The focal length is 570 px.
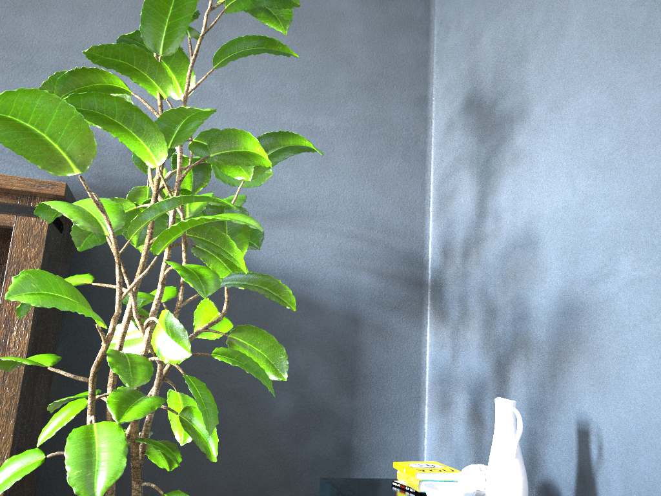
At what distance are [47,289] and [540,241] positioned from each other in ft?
4.23

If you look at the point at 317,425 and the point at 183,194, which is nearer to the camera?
the point at 183,194

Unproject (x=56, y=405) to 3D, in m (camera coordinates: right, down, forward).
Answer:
(-0.60, 0.33, 1.26)

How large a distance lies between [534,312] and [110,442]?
3.85ft

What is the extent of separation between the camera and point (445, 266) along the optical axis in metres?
2.24

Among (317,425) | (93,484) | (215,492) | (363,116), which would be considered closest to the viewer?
(93,484)

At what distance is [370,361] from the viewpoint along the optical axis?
2.23 meters

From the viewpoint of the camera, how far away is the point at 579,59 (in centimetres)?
157

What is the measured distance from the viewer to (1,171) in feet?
6.58

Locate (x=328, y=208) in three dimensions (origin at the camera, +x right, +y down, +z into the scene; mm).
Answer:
(-6, -194, 2304)

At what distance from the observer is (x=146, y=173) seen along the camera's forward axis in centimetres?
169

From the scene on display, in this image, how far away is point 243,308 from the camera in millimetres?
2141

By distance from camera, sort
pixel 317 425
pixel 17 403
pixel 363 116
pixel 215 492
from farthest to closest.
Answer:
pixel 363 116 > pixel 317 425 > pixel 215 492 > pixel 17 403

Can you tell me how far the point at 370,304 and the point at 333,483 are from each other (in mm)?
815

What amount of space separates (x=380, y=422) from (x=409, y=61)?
1550 mm

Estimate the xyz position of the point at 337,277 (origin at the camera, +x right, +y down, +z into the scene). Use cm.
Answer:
(3, 8, 226)

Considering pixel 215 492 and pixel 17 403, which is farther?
pixel 215 492

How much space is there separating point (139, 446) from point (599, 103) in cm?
139

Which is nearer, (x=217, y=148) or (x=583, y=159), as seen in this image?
(x=217, y=148)

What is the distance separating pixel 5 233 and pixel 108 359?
3.62ft

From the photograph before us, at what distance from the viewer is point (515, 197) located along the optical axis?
1.81 meters

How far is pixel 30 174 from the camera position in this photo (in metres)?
2.03

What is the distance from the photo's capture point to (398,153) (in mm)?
2435
